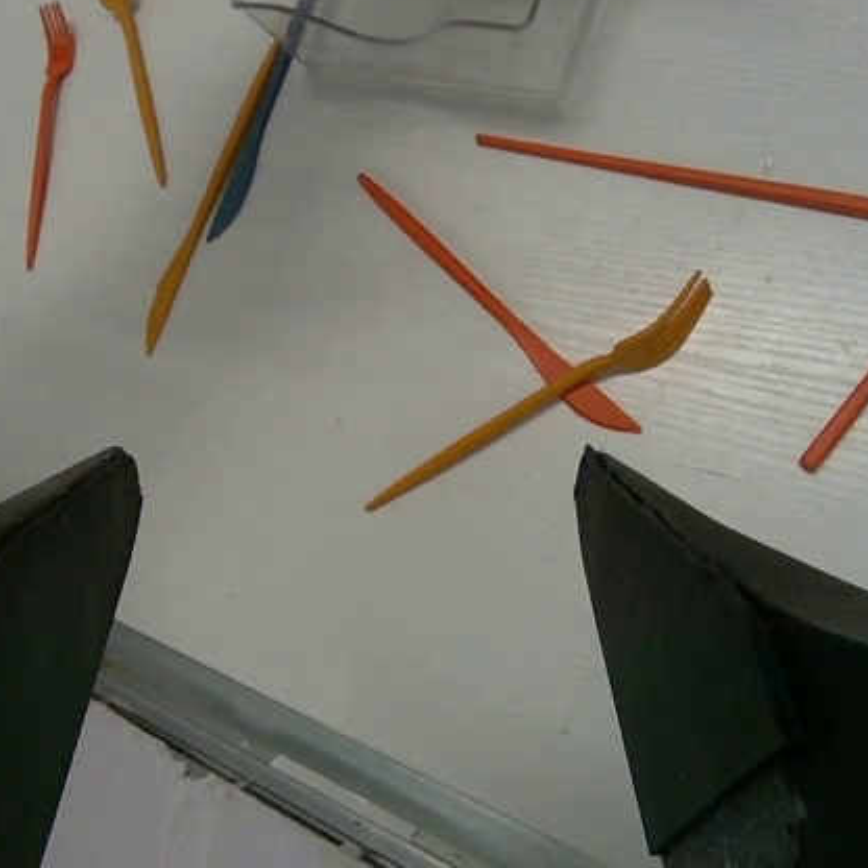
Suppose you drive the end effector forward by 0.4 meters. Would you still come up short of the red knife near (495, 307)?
No.
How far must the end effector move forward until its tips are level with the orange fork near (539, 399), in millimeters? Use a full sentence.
The approach depth from the fingertips to the orange fork near (539, 399) is about 135 millimeters.
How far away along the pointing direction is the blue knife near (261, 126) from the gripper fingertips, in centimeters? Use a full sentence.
The axial distance from the jaws to the blue knife near (261, 126) is 31.3 centimeters.
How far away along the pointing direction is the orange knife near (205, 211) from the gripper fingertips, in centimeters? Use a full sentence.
The axial distance from the jaws to the orange knife near (205, 211) is 27.9 centimeters.
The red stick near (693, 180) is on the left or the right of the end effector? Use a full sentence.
The side of the gripper that the red stick near (693, 180) is on is the right.
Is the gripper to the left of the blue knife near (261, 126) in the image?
No.
